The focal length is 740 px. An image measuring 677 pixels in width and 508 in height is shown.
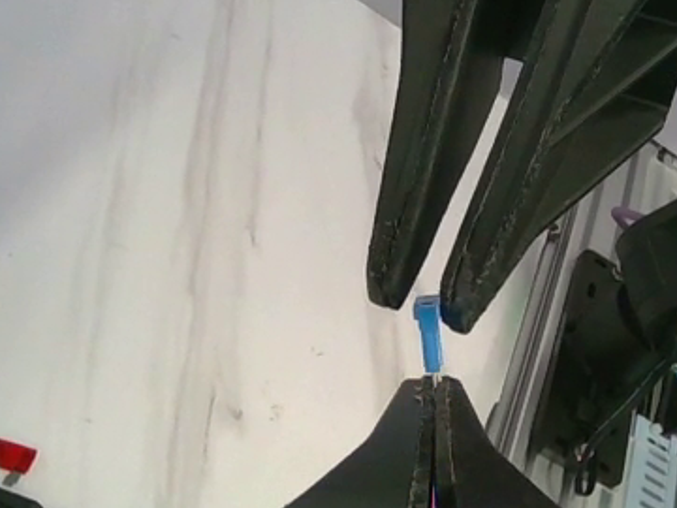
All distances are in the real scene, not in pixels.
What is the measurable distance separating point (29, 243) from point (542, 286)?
0.346 meters

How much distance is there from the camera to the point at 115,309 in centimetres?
41.8

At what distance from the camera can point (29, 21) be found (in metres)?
0.513

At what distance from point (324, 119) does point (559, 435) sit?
0.938 ft

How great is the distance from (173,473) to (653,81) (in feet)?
1.005

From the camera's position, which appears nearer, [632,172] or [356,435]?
[356,435]

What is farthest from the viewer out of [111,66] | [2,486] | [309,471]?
[111,66]

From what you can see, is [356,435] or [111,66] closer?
[356,435]

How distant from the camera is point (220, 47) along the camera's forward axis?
0.566 meters

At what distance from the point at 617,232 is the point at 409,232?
536mm

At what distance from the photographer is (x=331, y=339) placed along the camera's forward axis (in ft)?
1.498

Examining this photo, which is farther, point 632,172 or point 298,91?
point 632,172

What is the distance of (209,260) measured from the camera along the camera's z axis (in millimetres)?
458

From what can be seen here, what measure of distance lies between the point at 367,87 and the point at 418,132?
0.489m

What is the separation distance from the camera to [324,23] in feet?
2.062

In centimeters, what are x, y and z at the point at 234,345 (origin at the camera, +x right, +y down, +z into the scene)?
(-5.9, 5.3, 43.1)

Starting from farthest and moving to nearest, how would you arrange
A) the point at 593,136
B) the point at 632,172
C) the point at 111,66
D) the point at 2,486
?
1. the point at 632,172
2. the point at 111,66
3. the point at 2,486
4. the point at 593,136

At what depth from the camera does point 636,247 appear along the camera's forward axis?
45.5 centimetres

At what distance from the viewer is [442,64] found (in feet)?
0.416

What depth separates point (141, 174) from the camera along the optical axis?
47.6cm

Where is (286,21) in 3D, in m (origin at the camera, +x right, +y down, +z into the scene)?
(-0.039, -0.185, 0.611)

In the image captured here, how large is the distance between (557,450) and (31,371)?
1.030 feet

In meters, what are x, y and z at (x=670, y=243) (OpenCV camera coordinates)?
(0.204, -0.007, 0.431)
